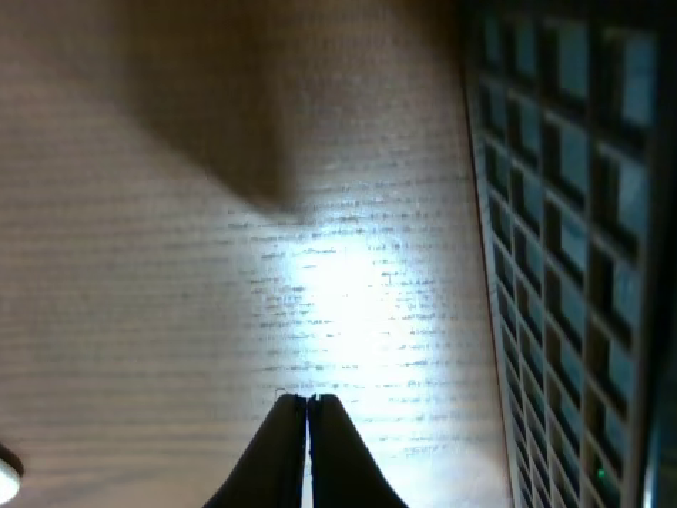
- From where this photo was taken, how far away is point column 355, row 151?
- 116 mm from the camera.
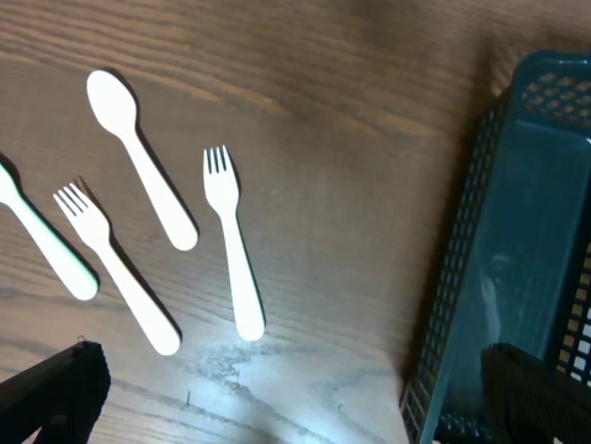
- From where this photo was taken, how far away is point column 424, row 270?
- 331 mm from the camera.
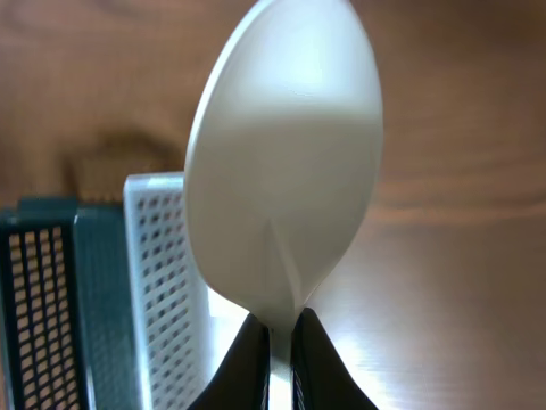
- From where this photo was taken, how far away is point column 130, row 388?
- 384 mm from the camera.
